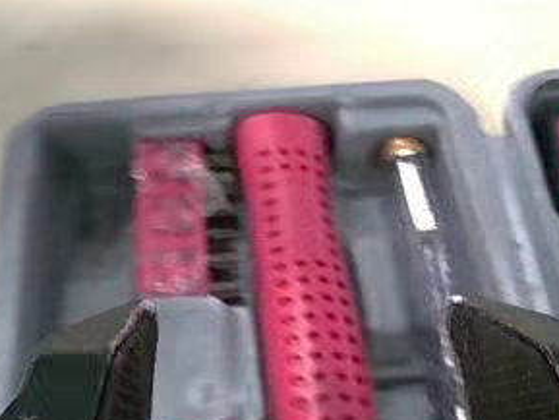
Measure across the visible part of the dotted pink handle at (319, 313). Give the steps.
Actual span ≈ 2.2 cm
Opposite edges: (260, 322), (355, 309)
Apparent span = sqrt((355 - 260)^2 + (322 - 309)^2) = 96 px
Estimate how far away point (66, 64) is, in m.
0.23
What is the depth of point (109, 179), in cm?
19.5
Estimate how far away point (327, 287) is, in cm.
16.8
